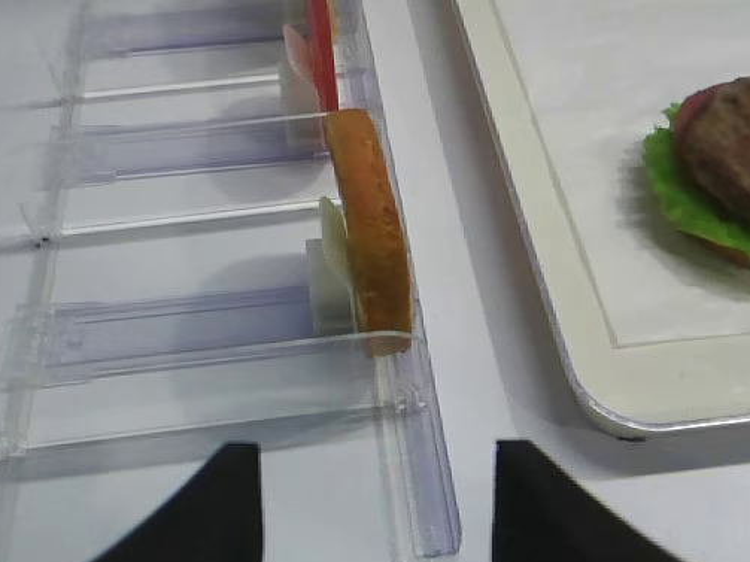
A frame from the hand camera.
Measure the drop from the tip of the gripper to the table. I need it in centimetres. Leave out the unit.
16.4
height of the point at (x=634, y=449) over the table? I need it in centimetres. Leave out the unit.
0.0
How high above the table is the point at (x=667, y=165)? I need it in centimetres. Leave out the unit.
2.3
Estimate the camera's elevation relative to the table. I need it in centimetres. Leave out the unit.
28.0
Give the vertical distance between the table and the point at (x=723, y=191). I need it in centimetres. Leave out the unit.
3.5
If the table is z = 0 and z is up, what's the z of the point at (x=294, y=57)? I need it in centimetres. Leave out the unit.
5.7
